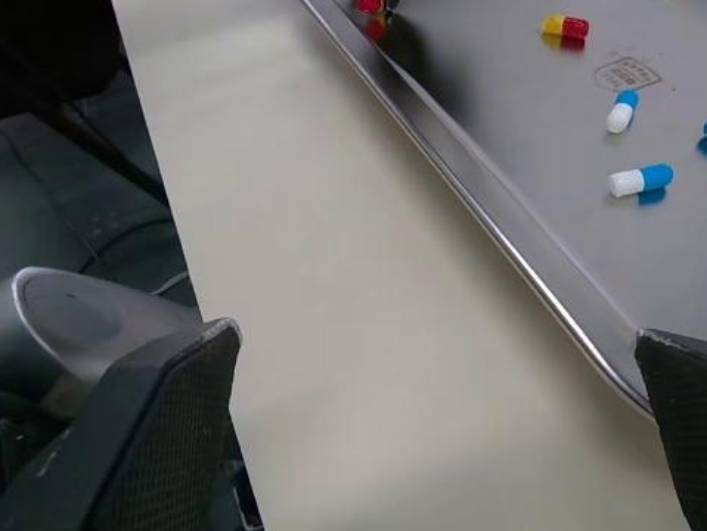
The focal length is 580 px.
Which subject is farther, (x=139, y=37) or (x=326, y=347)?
(x=139, y=37)

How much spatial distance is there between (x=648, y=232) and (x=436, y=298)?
0.068 m

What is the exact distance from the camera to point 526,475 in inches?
4.99

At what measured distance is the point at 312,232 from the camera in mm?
192

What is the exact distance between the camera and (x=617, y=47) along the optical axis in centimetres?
23.5

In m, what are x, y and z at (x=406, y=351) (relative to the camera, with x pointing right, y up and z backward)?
(0.014, -0.024, -0.155)

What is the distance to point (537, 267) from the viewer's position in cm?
13.7

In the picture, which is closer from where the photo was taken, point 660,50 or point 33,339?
point 660,50

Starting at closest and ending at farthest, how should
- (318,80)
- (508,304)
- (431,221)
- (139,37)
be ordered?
(508,304)
(431,221)
(318,80)
(139,37)

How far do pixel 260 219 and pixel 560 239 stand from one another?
0.099 meters

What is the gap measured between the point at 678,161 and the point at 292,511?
162 millimetres

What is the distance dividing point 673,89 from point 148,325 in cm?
32.6

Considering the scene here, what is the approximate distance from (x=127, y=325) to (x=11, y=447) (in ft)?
0.430

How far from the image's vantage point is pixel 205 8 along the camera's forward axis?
31.7 cm

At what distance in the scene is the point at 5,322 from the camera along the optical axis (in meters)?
0.318

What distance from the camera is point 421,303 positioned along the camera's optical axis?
0.165m

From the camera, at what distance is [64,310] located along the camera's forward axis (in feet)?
1.124

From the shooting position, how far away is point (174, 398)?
7.4 centimetres

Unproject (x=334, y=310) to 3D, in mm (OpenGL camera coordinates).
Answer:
(-6, -13, -169)

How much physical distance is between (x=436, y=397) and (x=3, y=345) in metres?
0.269

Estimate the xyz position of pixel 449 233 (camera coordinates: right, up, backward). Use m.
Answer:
(0.030, 0.010, -0.182)

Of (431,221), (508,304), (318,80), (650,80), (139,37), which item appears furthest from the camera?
(139,37)

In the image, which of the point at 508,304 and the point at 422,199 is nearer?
the point at 508,304
